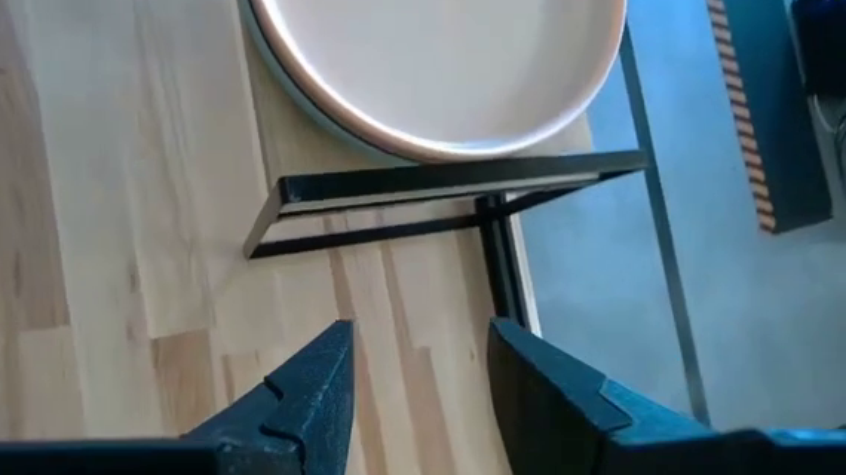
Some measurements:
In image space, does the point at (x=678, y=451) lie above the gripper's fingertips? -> No.
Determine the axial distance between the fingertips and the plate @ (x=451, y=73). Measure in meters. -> 0.15 meters from the fingertips.
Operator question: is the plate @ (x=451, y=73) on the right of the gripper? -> yes
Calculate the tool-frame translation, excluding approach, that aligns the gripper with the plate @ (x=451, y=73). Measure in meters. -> It's 0.02 meters to the right and 0.06 meters up in the gripper's frame.
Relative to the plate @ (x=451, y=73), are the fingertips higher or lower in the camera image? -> In the camera image, the fingertips appear lower than the plate @ (x=451, y=73).
